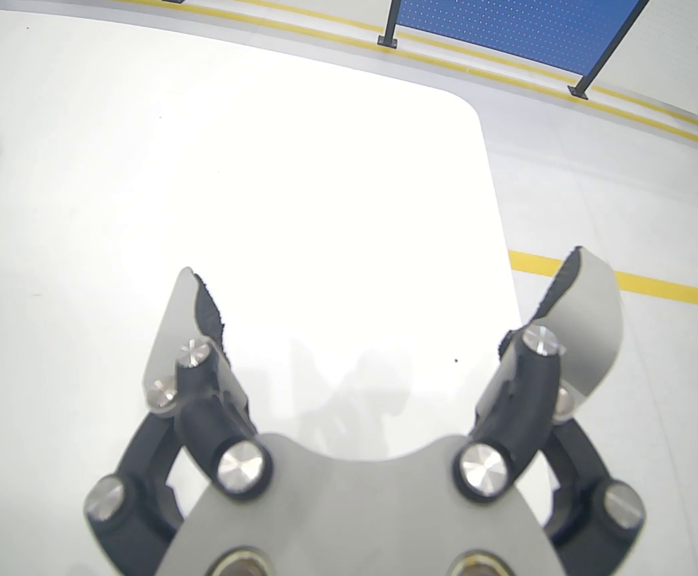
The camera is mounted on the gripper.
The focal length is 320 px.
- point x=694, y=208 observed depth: 61.6 in
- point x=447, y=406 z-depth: 8.4 in
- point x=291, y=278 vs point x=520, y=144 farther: point x=520, y=144
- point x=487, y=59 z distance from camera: 81.1 in
